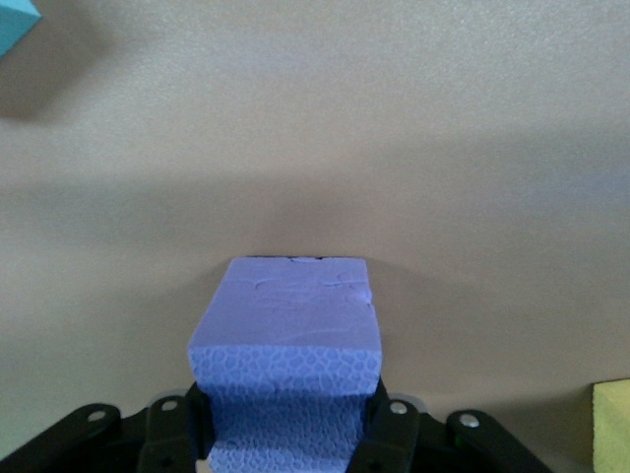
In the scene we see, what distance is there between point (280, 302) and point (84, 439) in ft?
0.22

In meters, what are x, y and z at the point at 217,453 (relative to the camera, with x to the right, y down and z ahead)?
(-0.035, 0.073, 0.131)

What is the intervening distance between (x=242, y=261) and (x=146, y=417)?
0.225 feet

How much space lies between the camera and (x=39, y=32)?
143mm

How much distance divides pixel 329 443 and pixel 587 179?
141mm

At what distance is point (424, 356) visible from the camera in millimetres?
182

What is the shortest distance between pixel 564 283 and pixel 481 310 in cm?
3.7

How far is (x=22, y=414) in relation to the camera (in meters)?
0.21

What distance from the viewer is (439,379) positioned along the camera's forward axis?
18.6cm

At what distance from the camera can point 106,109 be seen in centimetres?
15.1

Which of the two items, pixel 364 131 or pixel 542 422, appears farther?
pixel 542 422

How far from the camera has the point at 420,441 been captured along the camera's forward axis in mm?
105

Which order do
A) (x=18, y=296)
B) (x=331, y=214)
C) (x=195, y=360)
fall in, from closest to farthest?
(x=195, y=360)
(x=331, y=214)
(x=18, y=296)

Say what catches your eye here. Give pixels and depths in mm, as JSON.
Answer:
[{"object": "purple block", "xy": [286, 340], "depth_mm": 115}]

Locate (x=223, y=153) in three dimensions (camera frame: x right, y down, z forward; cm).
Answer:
(-3.8, -3.6, 15.5)

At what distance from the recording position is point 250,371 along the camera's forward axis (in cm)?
11.7

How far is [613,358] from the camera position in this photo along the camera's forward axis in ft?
0.58

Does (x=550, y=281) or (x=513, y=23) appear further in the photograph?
(x=550, y=281)
